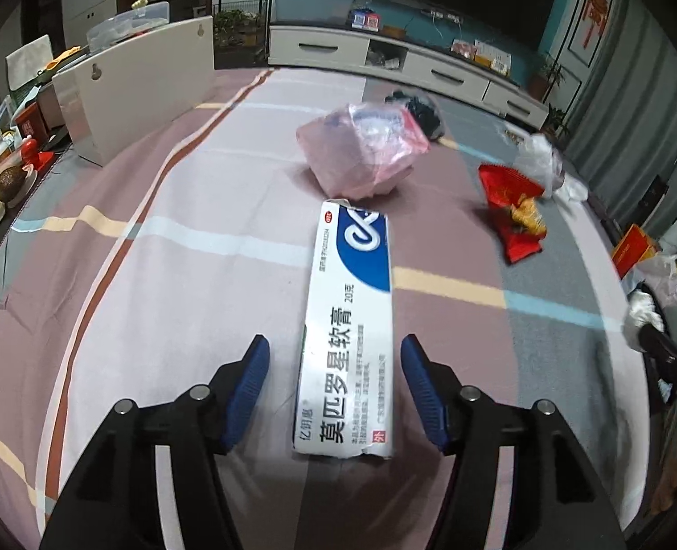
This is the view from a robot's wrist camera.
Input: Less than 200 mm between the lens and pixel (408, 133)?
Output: yes
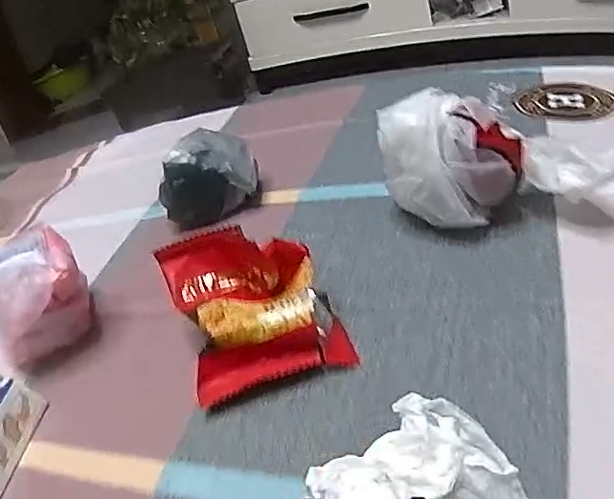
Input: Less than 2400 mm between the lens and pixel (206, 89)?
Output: yes
